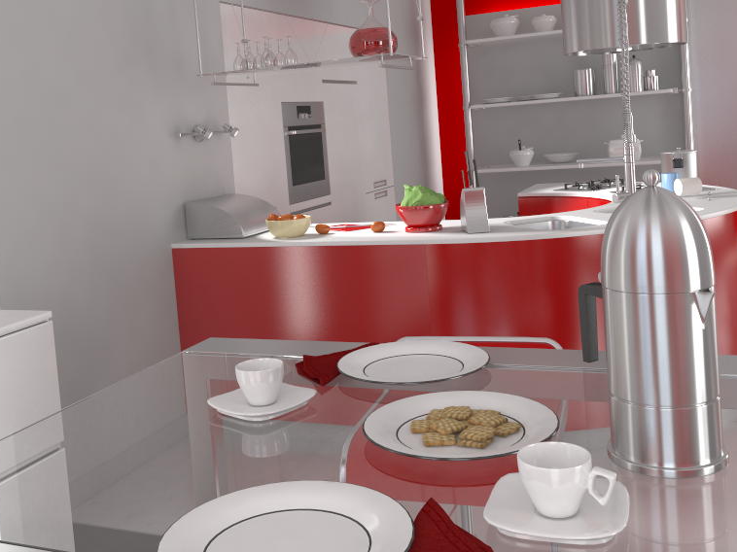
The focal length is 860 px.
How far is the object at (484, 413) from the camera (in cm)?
99.8
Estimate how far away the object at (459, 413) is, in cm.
99.8
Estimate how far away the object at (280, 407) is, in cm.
111.1
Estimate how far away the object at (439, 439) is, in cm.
93.9
